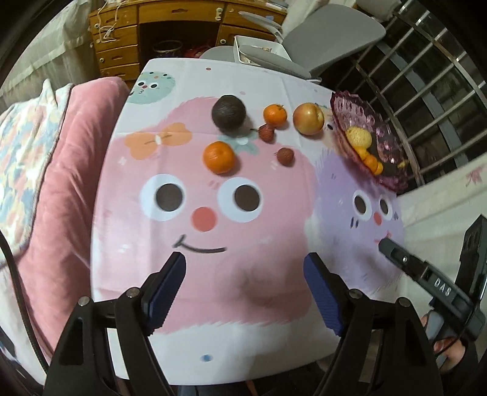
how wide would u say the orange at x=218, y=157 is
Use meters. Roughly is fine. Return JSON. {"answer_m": 0.04}
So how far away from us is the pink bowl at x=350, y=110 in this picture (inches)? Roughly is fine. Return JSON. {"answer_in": 15}
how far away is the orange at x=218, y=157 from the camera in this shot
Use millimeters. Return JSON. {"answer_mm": 249}
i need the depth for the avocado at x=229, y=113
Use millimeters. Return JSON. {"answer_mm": 257}
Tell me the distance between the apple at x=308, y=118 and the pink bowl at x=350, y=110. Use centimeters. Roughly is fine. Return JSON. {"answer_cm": 20}
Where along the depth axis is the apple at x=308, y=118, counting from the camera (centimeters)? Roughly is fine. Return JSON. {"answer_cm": 30}
